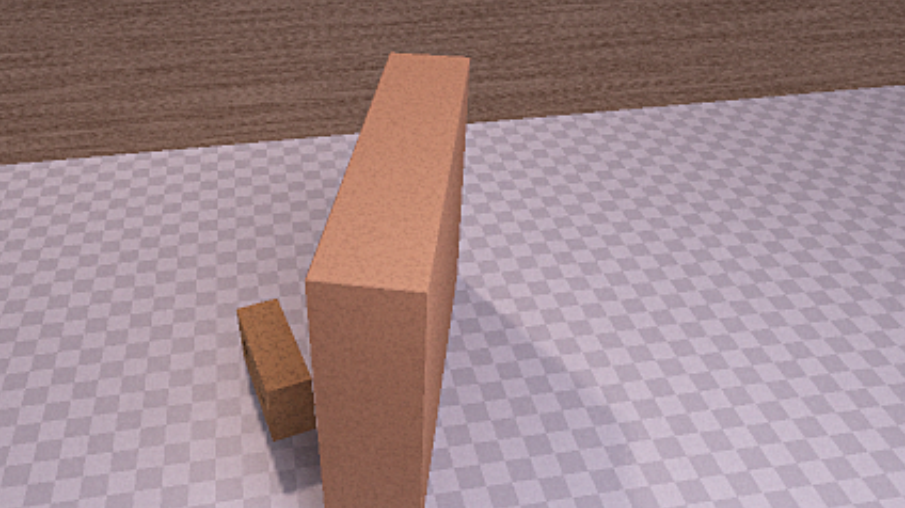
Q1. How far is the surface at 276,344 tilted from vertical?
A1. 90 deg

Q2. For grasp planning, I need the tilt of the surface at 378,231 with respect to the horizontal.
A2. 0 deg

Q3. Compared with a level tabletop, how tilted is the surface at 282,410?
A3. 90 deg

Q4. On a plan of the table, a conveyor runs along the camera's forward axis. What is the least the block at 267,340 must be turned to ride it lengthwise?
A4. 27 deg

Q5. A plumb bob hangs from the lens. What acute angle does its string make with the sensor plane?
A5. 38 deg

